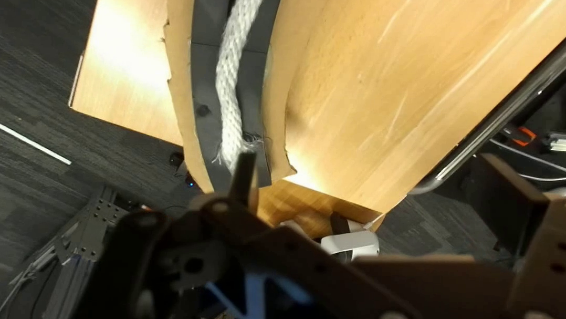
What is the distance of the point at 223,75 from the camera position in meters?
0.337

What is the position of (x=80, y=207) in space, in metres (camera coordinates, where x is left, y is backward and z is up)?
(0.908, -1.753, -0.214)

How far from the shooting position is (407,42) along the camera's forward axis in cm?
41.5

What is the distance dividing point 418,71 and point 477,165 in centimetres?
31.8

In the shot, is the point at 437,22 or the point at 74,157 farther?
the point at 74,157

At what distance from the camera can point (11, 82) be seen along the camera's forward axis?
1.395 meters

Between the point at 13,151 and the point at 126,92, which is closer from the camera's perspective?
the point at 126,92

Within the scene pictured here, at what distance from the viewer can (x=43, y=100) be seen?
4.745 feet

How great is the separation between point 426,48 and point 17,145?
1.649m

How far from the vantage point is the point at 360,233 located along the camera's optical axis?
65.7 cm

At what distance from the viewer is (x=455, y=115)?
1.579 ft

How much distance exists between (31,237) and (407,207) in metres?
1.780

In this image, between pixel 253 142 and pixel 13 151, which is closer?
pixel 253 142

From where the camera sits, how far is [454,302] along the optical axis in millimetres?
82

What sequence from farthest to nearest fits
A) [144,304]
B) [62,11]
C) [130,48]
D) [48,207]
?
[48,207] → [62,11] → [130,48] → [144,304]

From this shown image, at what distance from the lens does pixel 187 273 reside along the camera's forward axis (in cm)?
11.4

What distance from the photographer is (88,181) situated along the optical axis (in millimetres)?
1674

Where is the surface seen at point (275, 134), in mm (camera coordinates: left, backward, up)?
(8, -416, 27)

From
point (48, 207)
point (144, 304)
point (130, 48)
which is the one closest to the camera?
point (144, 304)

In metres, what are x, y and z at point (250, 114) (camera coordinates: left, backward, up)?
(0.031, -0.376, 0.044)

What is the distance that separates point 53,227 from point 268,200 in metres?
1.584

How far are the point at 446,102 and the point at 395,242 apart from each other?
1670mm

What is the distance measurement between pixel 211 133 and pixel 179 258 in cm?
28.0
